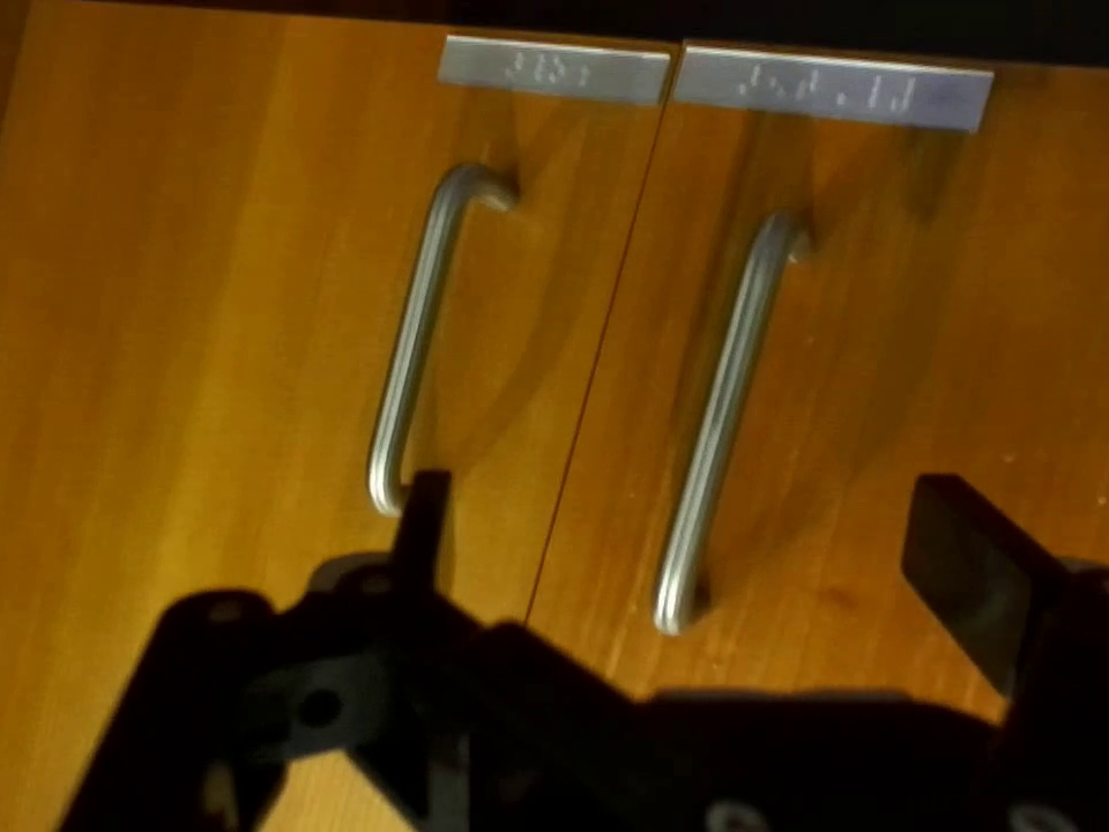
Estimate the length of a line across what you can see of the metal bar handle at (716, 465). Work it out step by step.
Real span ≈ 10.0 cm
Endpoints: (670, 635), (786, 214)
Span in pixels = √((786 - 670)² + (635 - 214)²) = 437 px
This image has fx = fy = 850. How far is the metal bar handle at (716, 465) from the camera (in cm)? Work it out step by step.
Depth = focal length × real span / span in pixels = 850 × 10.0 / 437 = 19.5 cm
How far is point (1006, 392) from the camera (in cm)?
19.5
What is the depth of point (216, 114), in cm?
31.3
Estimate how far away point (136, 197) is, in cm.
32.9
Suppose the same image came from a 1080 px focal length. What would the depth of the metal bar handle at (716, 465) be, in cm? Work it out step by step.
Depth = focal length × real span / span in pixels = 1080 × 10.0 / 437 = 24.7 cm
